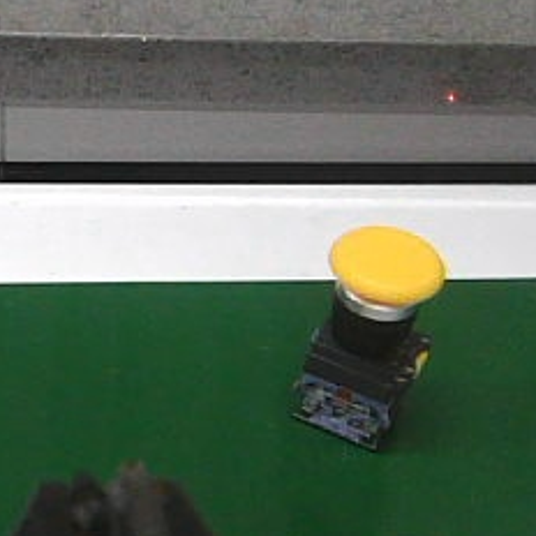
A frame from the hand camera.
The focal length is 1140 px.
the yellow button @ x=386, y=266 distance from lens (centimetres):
38.8
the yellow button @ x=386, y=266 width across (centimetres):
3.9
